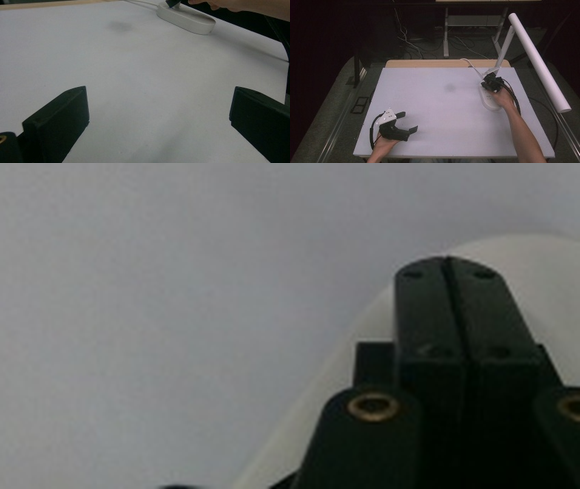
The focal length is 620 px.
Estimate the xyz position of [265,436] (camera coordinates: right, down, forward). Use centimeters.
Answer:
(-0.5, 2.4, 14.3)

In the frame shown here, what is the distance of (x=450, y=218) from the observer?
0.527 ft

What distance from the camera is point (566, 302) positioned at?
12.6 centimetres

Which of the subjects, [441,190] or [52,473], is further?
[441,190]

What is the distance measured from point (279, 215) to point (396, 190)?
0.106 feet

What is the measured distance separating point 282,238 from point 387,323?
1.33 inches

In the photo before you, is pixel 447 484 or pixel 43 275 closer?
pixel 447 484

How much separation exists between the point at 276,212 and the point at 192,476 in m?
0.066

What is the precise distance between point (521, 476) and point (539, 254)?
0.066 metres

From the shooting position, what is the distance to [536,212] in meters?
0.163

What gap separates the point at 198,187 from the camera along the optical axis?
15.8cm

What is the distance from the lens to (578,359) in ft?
0.347

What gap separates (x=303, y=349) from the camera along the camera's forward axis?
0.487 feet

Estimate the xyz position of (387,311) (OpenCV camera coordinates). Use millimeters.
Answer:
(24, -4, 151)

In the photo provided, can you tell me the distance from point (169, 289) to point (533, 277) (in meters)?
0.083

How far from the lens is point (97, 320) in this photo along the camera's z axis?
0.148 meters

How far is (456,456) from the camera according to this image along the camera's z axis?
80mm

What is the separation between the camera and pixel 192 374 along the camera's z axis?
14.6 cm

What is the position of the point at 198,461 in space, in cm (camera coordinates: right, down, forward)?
(-1.9, 2.9, 14.1)

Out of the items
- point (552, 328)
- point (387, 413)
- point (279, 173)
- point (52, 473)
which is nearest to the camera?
point (387, 413)

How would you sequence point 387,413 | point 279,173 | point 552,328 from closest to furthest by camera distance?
point 387,413 < point 552,328 < point 279,173

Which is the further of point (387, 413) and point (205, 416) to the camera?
point (205, 416)

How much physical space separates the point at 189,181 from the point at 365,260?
4.9 centimetres
